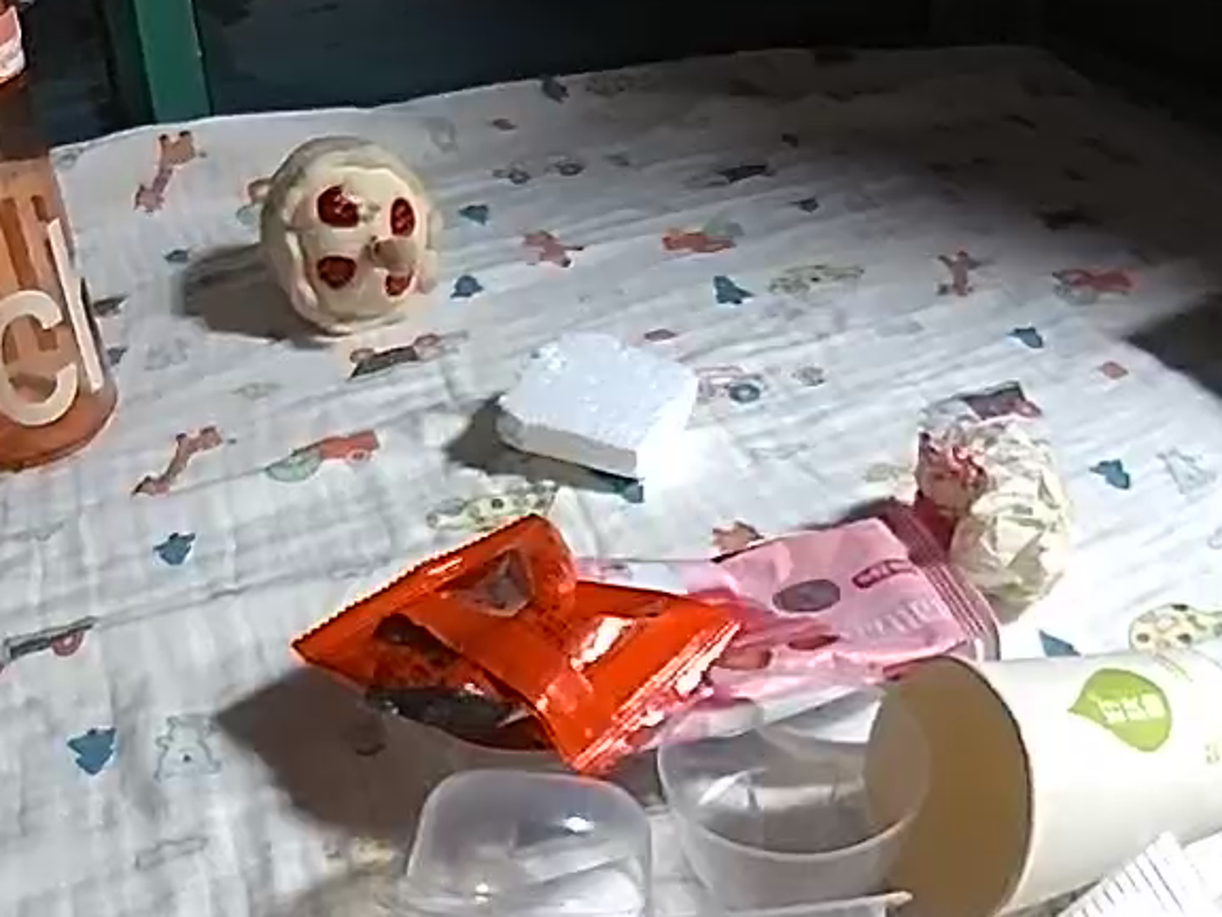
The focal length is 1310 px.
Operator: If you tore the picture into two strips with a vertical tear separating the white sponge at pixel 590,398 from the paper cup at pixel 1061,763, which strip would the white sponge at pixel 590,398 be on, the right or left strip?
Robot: left
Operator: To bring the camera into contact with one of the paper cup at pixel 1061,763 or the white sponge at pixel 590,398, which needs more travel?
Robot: the white sponge
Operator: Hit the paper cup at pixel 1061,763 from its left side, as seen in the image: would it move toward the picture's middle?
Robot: no
